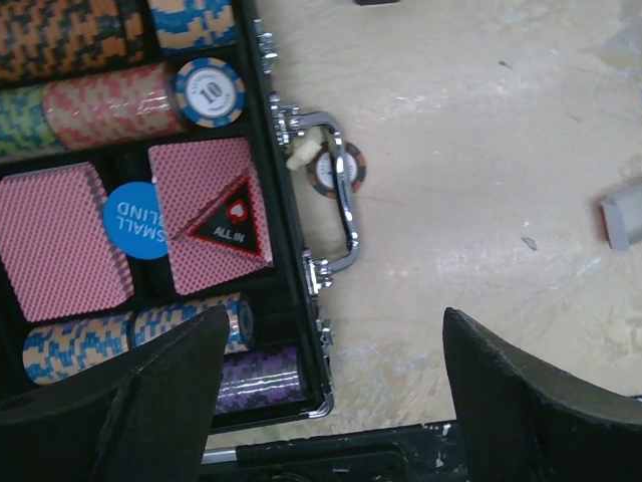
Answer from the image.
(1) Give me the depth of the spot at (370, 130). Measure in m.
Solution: roughly 0.287m
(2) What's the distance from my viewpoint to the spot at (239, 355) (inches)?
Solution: roughly 11.6in
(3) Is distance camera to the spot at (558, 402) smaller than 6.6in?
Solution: yep
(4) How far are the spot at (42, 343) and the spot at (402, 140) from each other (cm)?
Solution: roughly 26.7cm
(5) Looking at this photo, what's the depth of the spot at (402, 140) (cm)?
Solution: roughly 28.8cm
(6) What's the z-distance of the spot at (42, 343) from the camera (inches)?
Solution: roughly 11.3in
